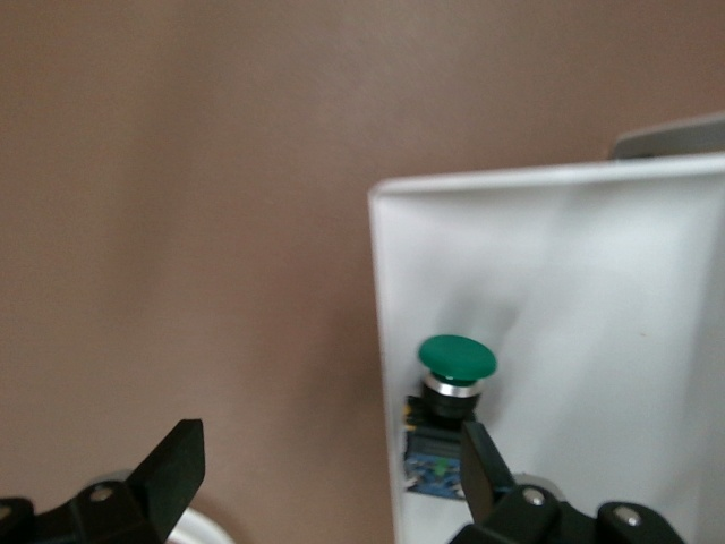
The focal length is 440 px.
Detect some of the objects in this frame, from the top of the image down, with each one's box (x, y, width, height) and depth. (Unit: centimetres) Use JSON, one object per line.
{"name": "white plastic bin", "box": [370, 154, 355, 390], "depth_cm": 20.7}
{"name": "green push button", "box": [418, 334, 78, 51], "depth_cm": 20.2}
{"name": "blue circuit board", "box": [404, 453, 59, 47], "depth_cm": 20.9}

